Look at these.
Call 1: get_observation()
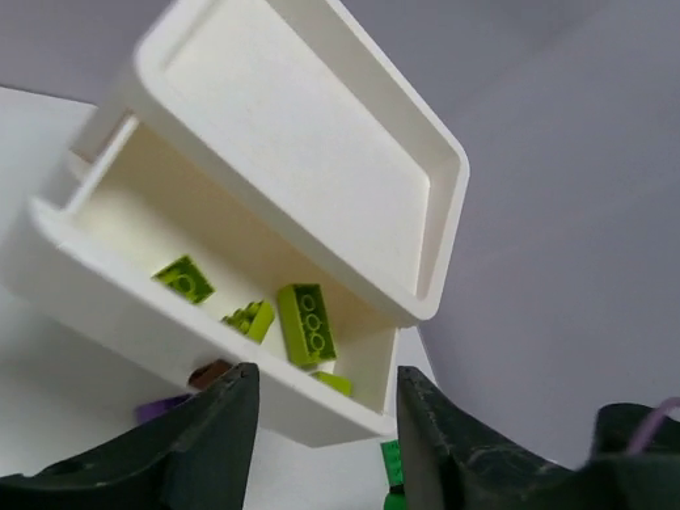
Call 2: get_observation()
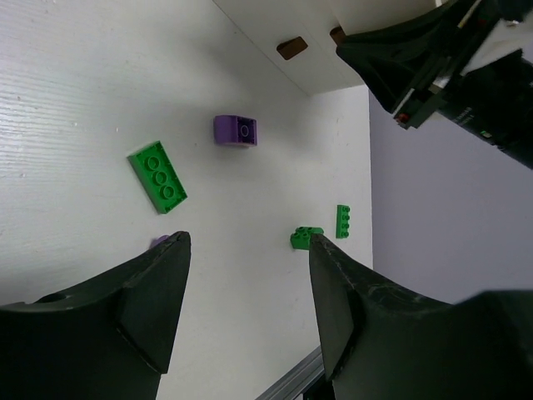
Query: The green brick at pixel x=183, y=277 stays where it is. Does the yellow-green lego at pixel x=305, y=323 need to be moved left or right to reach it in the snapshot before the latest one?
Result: left
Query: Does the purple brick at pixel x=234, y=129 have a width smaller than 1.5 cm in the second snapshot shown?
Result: no
